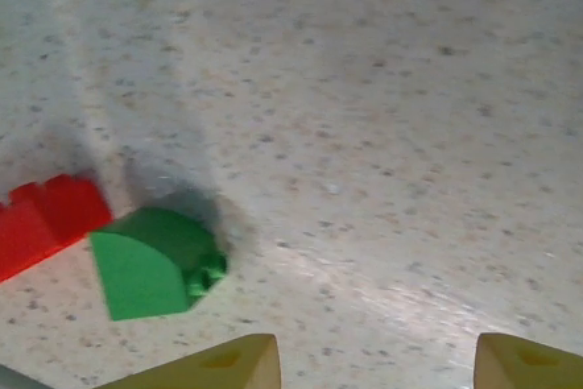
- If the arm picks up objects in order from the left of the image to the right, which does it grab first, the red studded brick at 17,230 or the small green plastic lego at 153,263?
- the red studded brick
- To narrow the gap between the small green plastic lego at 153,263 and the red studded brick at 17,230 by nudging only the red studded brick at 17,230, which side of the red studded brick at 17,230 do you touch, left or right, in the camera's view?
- left
